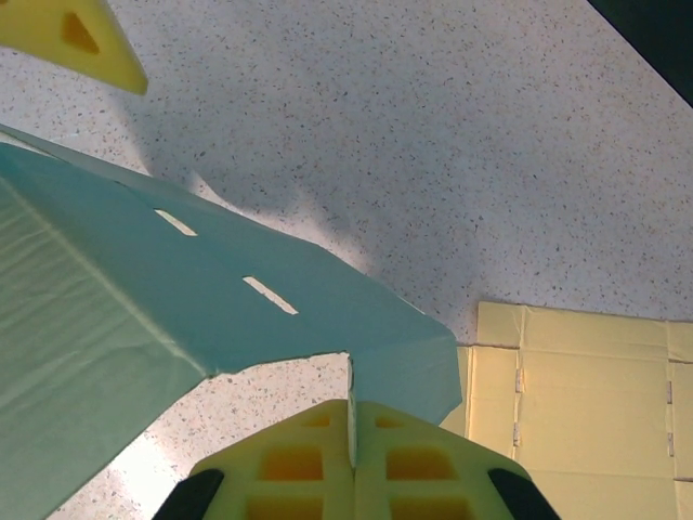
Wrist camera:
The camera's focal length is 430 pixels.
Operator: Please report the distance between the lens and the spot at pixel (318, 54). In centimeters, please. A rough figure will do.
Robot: Its depth is about 40 centimeters.
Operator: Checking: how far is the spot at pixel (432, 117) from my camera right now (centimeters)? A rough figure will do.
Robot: Close to 40 centimeters.
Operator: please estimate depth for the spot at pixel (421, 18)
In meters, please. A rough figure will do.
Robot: Close to 0.41 meters.
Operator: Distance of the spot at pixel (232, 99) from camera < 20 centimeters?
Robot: no
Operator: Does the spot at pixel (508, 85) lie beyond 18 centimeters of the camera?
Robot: yes
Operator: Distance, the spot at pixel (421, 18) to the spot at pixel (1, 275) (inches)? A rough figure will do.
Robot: About 17 inches, straight-line.
